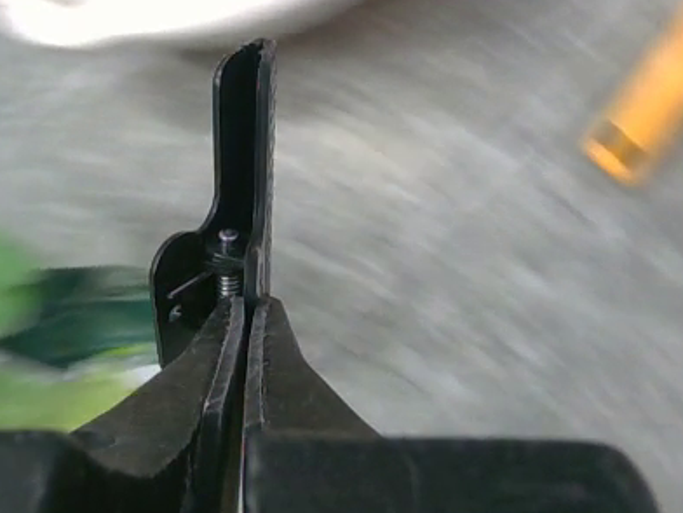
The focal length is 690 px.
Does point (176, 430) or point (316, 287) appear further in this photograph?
point (316, 287)

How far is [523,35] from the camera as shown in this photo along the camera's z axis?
42.9 cm

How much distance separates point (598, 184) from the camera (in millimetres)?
413

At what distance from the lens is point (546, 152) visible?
0.42 m

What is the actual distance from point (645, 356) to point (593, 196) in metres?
0.10

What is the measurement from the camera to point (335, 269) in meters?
0.45

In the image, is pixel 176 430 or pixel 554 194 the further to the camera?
pixel 554 194

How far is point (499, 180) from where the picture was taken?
0.43 meters

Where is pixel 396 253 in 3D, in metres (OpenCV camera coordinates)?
(0.034, -0.002, 0.440)

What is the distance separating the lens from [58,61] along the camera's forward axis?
516 mm

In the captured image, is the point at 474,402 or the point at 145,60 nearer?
the point at 474,402

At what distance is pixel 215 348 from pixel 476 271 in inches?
13.16

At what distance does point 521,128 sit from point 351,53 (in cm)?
12.2

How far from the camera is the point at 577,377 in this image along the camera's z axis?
16.12 inches

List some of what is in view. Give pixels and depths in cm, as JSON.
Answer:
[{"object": "black clip", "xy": [248, 159], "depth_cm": 14.7}]

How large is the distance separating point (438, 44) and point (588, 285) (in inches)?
6.88

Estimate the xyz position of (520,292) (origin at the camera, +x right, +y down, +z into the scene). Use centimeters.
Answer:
(10.5, 2.1, 42.0)

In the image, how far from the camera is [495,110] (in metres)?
0.43
